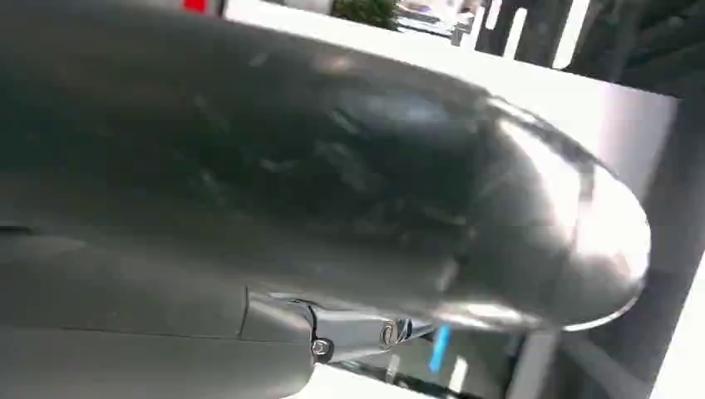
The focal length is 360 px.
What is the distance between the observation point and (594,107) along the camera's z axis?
6.104ft

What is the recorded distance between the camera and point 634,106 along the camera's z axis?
1847 millimetres
